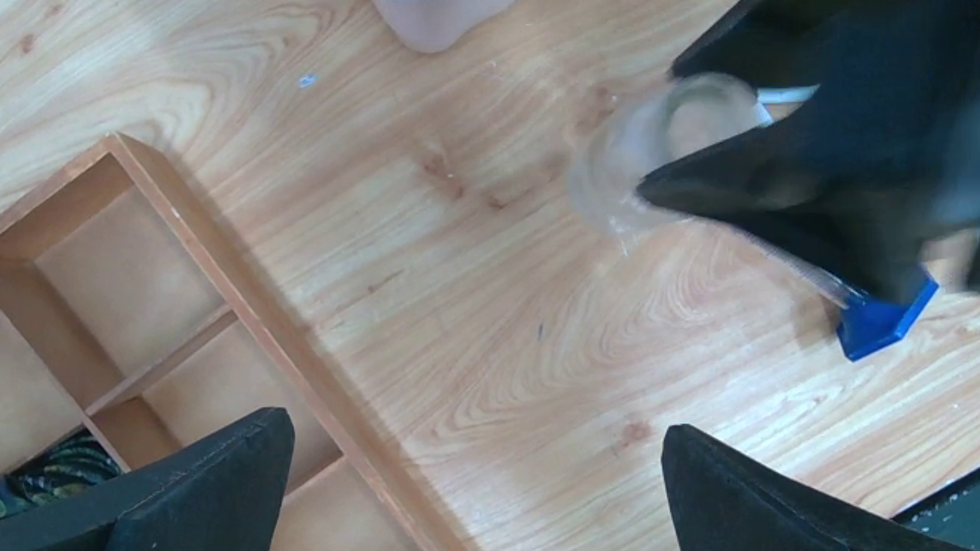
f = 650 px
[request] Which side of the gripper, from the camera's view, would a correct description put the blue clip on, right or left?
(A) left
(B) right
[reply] B
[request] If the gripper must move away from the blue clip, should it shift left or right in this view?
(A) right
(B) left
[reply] B
